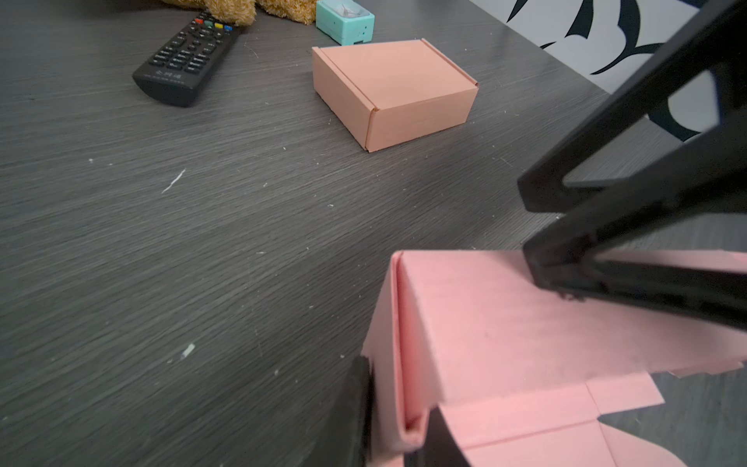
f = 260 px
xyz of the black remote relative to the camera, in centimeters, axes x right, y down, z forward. [-17.6, -11.7, 22.0]
